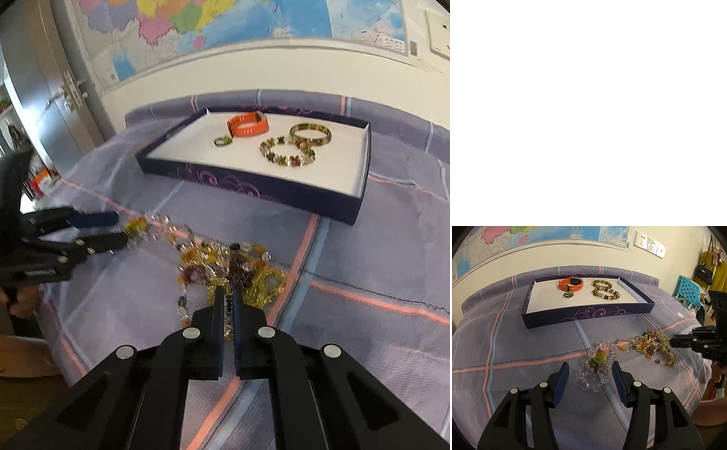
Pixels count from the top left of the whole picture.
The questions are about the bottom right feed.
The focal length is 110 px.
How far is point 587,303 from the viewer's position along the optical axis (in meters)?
0.229

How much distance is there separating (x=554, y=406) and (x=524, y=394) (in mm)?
28

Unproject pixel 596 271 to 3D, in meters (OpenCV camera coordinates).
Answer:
(0.026, -0.256, 0.361)

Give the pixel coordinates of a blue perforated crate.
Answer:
(690, 290)

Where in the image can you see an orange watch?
(571,284)

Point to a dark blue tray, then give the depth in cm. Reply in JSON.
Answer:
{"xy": [588, 315], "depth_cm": 18.9}

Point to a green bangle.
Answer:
[601,283]

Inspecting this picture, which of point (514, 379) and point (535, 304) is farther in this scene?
point (535, 304)

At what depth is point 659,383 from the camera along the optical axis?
123 millimetres

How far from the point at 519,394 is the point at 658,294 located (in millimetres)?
520

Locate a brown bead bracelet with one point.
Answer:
(607, 294)

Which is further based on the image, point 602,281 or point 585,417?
point 602,281

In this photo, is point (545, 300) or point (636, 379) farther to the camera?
point (545, 300)

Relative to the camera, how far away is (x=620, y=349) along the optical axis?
0.158m

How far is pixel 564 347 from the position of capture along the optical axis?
0.150 meters

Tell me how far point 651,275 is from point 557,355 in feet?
2.159

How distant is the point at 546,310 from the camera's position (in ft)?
0.499

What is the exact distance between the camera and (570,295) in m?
0.240

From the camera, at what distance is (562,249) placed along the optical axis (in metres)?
0.269

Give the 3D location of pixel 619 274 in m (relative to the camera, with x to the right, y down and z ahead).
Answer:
(0.127, -0.275, 0.397)

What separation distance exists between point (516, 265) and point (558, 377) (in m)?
0.401

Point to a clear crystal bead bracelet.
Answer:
(595, 369)

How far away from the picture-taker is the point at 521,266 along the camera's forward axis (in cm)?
25.3
